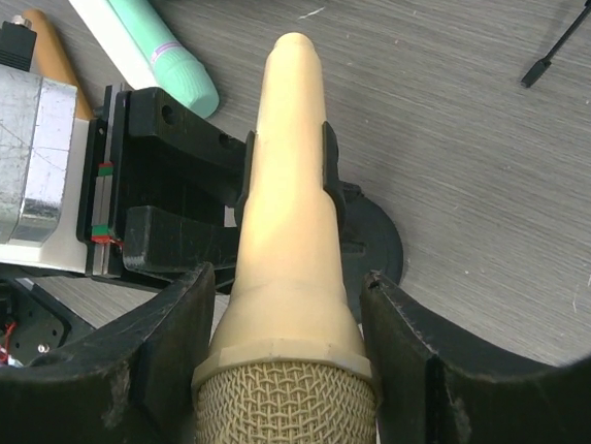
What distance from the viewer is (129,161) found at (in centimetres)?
17.1

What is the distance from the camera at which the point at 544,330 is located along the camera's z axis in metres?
0.328

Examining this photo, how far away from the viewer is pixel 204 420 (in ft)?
0.317

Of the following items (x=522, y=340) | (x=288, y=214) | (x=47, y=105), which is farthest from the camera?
(x=522, y=340)

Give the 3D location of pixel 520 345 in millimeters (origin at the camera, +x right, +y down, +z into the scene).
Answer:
(170, 93, 333)

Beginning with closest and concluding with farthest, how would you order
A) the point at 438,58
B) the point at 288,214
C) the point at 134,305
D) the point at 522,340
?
the point at 288,214
the point at 522,340
the point at 438,58
the point at 134,305

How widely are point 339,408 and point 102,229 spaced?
0.368 feet

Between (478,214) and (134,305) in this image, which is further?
(134,305)

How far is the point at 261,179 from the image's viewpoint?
16.0 centimetres

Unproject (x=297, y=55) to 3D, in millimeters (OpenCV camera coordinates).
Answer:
(1, -82, 218)

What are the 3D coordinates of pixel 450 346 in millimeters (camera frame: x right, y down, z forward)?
(28, 23, 81)

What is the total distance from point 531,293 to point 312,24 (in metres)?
0.291

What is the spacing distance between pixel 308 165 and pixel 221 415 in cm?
9.4

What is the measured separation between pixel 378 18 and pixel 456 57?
0.076 m

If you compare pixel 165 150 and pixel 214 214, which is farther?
pixel 214 214

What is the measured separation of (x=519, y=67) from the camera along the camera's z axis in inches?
13.42

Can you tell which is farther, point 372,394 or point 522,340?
point 522,340

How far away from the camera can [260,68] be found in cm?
41.5

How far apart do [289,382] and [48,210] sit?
0.250 feet

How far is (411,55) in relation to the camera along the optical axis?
1.211ft

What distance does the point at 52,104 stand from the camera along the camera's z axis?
0.394 feet

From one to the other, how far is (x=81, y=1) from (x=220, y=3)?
14.5 cm

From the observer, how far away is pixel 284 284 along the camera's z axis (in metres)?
0.119
